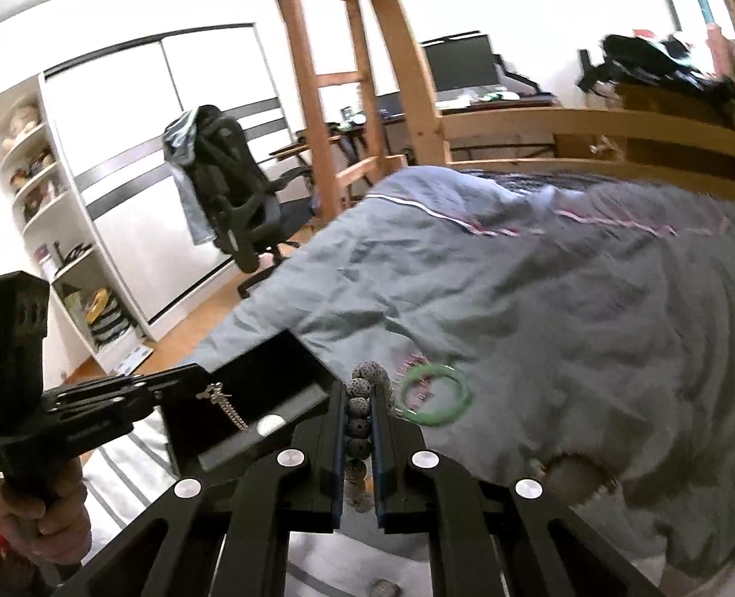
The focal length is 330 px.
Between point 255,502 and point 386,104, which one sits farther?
point 386,104

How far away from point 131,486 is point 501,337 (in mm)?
446

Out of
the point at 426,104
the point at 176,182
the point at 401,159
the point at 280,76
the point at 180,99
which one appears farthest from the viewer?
the point at 280,76

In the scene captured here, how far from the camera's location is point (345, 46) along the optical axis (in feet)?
6.559

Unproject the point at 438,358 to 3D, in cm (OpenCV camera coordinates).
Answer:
(7.9, 6.5, 35.9)

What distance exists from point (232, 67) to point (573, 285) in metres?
2.770

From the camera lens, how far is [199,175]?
4.241 ft

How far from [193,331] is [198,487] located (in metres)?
1.957

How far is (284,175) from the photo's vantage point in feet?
4.858

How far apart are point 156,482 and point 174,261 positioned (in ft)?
6.563

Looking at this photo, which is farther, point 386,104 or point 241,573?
point 386,104

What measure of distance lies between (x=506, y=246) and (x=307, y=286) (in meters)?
0.306

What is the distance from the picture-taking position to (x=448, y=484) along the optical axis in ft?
0.223

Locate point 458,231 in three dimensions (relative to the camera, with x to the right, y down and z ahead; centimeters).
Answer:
(15.1, -11.3, 53.4)

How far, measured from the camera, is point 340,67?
2092 mm

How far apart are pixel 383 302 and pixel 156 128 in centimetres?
217.2

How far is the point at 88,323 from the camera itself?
1578 mm

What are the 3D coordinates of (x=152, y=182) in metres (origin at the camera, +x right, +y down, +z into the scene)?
(-1.355, -0.757, 1.708)

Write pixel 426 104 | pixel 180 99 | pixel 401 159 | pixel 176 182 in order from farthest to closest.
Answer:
pixel 180 99
pixel 176 182
pixel 401 159
pixel 426 104

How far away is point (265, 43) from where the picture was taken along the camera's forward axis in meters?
2.163

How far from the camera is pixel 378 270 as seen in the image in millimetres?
478

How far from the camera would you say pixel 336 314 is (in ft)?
1.415
